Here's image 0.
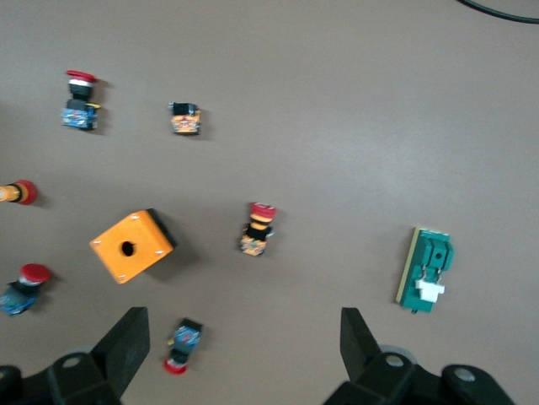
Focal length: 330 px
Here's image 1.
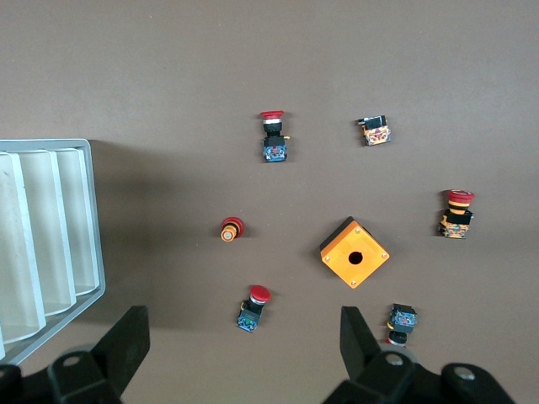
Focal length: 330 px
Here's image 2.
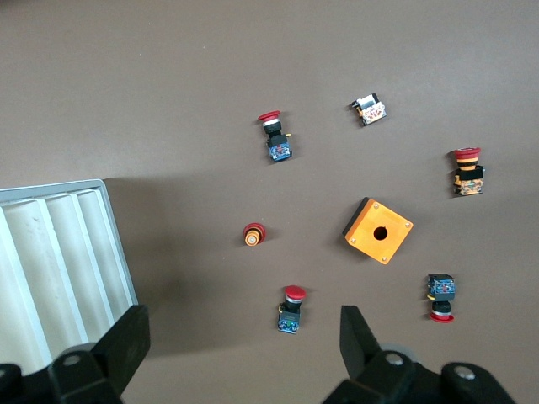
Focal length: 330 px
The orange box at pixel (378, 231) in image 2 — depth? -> Approximately 50.9 centimetres.
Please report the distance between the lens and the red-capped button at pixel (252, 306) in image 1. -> 57.2 centimetres, roughly.
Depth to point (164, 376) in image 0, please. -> Point (164, 376) in image 0 sits about 53.0 centimetres away.
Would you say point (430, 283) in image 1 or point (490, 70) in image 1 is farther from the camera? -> Point (430, 283) in image 1 is the more distant one.
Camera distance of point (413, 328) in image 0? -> It's 50.8 centimetres away.
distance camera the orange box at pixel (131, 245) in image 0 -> I'd estimate 44.8 centimetres.
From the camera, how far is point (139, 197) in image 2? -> Looks like 57.8 centimetres.
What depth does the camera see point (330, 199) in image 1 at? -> It's about 54.4 centimetres away.
